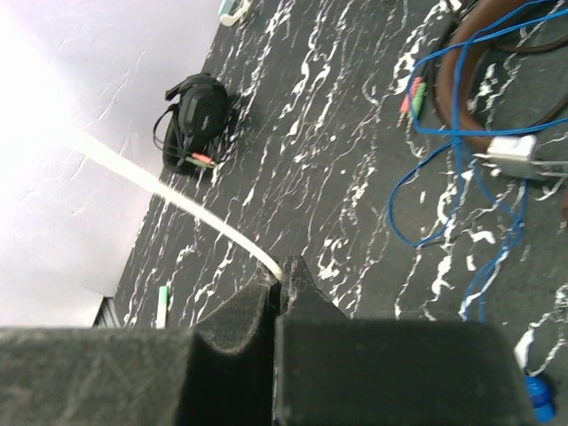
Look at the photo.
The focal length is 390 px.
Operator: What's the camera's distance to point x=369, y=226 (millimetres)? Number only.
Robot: 345
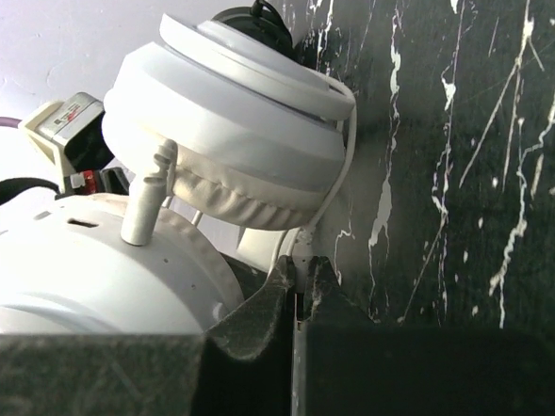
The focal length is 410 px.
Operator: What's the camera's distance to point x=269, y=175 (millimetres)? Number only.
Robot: 137
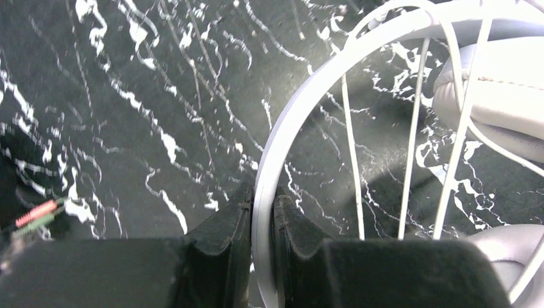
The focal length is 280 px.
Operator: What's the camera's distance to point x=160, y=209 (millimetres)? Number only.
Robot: 277
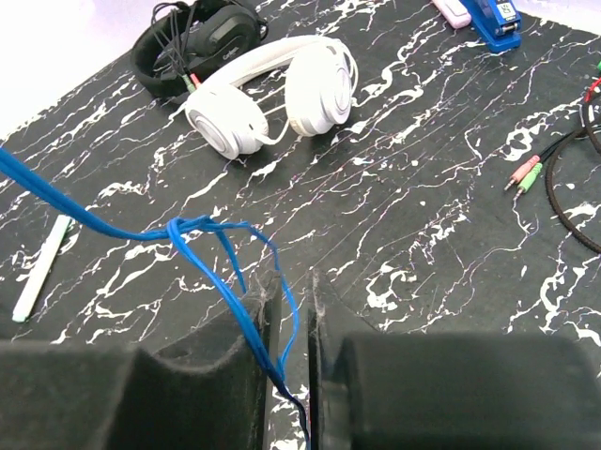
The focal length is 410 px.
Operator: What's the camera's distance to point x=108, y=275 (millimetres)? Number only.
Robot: 418
